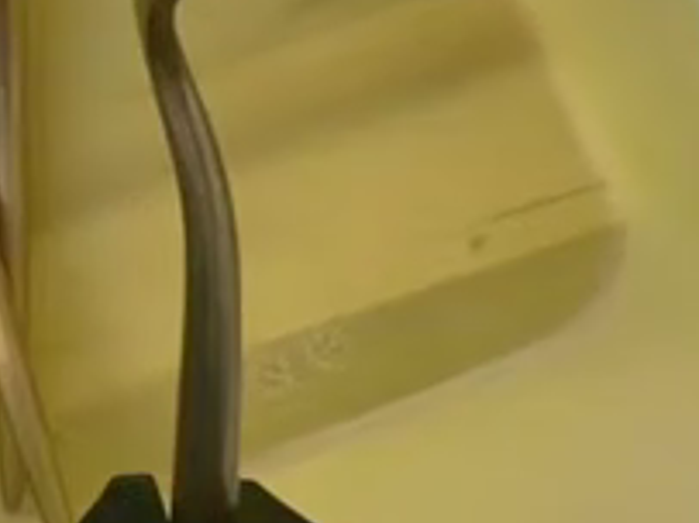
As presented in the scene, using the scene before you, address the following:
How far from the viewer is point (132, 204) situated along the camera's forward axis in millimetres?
164

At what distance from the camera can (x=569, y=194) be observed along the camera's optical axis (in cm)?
16.7

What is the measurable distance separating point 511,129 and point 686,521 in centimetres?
7.3

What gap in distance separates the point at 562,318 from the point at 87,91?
7.7cm

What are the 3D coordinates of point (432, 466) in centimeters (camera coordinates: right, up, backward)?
(1.2, -3.3, -18.6)

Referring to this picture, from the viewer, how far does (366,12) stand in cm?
15.5

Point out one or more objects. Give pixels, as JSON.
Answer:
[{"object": "gold spoon", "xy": [187, 184]}]

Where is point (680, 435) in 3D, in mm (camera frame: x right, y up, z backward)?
(49, -27, -184)

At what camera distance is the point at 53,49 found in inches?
6.10

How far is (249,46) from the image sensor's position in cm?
15.7

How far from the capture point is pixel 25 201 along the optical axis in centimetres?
16.3

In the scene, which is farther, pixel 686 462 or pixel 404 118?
pixel 686 462

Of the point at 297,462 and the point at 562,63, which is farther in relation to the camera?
the point at 297,462

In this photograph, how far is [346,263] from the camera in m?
0.17

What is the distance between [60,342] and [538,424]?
0.08m

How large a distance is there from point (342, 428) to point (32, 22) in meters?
0.08

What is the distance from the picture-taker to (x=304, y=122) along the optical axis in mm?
161
